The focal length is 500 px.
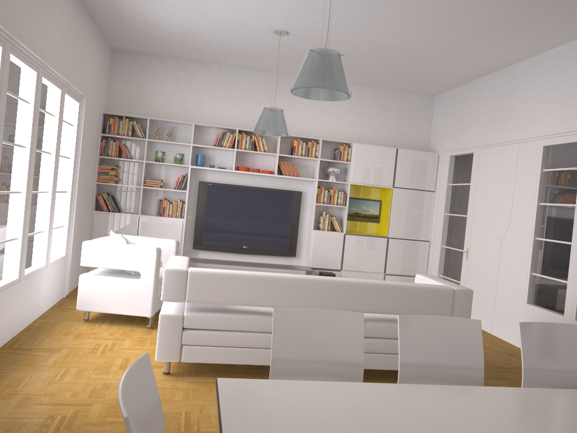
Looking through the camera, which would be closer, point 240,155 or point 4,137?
point 4,137

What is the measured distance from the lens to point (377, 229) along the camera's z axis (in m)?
8.46

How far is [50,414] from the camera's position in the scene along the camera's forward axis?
3.10 meters

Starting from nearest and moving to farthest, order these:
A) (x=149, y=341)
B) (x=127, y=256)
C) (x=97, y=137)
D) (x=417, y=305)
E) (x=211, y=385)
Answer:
(x=211, y=385)
(x=417, y=305)
(x=149, y=341)
(x=127, y=256)
(x=97, y=137)

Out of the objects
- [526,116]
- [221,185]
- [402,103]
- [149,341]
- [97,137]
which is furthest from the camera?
[402,103]

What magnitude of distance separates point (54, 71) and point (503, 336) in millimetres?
5881

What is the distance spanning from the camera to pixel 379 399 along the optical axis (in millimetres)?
1969

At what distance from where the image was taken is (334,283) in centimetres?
409

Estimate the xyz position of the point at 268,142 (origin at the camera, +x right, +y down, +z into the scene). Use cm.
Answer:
(-32, -102, 809)

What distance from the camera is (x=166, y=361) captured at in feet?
12.7

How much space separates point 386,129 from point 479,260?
282 cm

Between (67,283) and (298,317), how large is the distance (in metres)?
4.60

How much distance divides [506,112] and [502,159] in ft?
2.05

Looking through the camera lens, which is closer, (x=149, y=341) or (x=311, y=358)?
(x=311, y=358)

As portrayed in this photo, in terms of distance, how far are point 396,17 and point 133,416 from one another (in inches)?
196

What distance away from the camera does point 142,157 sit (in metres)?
7.75

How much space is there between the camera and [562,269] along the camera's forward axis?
536cm

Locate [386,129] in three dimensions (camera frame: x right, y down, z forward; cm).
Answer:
(167, -130, 853)

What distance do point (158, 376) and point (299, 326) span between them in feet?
6.21

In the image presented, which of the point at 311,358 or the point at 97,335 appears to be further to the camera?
the point at 97,335

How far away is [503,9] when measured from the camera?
4.83 m

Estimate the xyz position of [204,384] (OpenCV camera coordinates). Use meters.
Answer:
(-0.64, 1.36, 3.82)

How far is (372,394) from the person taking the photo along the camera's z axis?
2009 millimetres
